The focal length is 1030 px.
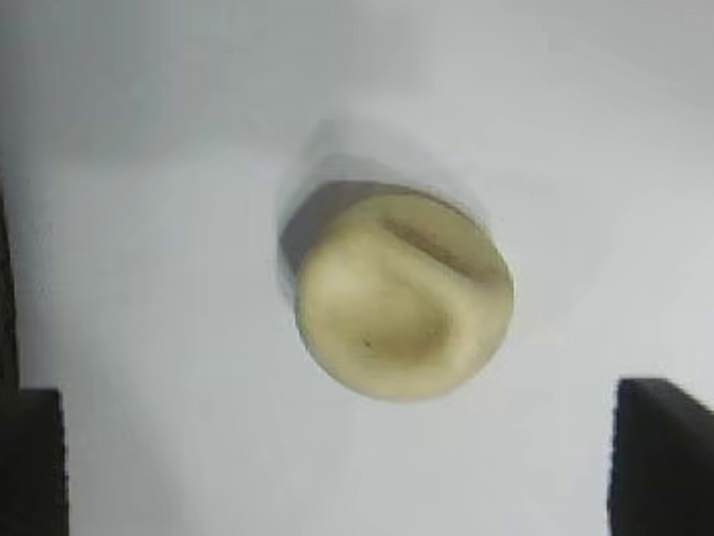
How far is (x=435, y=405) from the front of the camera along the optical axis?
12.59 inches

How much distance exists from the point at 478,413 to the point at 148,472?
0.11m

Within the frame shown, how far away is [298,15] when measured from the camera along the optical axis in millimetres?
294

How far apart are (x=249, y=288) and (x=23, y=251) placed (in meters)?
0.07

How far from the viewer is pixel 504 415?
0.32 m

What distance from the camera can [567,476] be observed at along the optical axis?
0.32 metres

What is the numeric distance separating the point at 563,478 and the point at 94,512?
154 mm

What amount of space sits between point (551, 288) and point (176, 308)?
4.59 inches

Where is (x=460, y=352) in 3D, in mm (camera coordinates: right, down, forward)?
(27, 23, 272)

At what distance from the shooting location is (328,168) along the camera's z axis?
0.999ft

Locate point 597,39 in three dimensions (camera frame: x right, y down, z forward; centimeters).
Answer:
(6.7, -6.4, 28.3)

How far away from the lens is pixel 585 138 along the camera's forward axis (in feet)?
0.95

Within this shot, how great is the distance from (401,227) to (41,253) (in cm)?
11.9

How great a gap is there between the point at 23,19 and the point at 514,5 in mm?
148

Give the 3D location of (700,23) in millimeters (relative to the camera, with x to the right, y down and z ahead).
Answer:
(94, -67, 279)

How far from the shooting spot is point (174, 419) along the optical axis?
1.092 ft

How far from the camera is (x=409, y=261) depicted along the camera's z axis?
0.900 feet

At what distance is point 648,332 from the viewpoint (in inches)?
11.86
